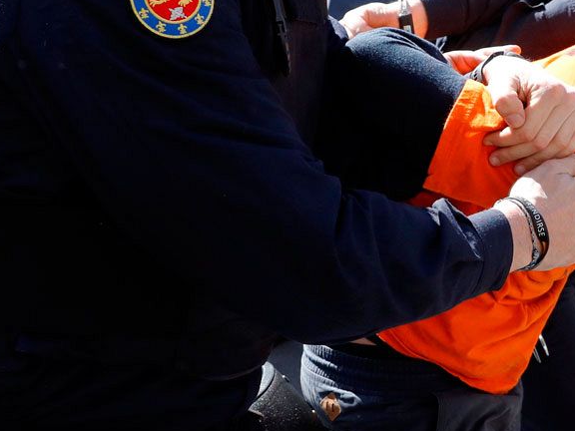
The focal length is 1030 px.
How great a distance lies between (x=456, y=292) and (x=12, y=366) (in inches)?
21.9

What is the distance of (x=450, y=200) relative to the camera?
1.58 m

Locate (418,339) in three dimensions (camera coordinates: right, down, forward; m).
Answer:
(0.23, 0.21, 1.77)

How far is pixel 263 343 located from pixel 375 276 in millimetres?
291

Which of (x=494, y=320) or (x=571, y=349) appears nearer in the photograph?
(x=494, y=320)

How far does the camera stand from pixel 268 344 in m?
1.43

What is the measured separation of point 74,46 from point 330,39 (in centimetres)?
53

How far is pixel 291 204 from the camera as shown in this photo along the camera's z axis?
112cm

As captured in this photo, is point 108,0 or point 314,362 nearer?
point 108,0

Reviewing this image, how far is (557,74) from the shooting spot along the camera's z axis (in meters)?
1.62

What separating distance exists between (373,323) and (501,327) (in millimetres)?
590

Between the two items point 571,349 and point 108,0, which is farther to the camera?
point 571,349

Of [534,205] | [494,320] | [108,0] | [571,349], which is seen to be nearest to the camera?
[108,0]

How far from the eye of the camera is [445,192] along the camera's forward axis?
1563mm

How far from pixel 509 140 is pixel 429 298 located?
338 mm

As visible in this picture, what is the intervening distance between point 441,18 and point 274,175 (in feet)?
4.10

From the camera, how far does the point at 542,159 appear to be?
1450mm

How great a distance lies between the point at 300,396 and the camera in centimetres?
196

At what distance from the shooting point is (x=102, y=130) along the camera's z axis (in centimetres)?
112

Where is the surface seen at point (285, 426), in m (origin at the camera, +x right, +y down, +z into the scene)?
(0.00, 0.38, 1.89)

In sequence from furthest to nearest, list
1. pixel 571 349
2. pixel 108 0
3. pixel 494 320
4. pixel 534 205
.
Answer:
pixel 571 349, pixel 494 320, pixel 534 205, pixel 108 0

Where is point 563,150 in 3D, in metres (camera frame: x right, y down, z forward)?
(0.40, -0.09, 1.45)

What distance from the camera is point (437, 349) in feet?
5.79
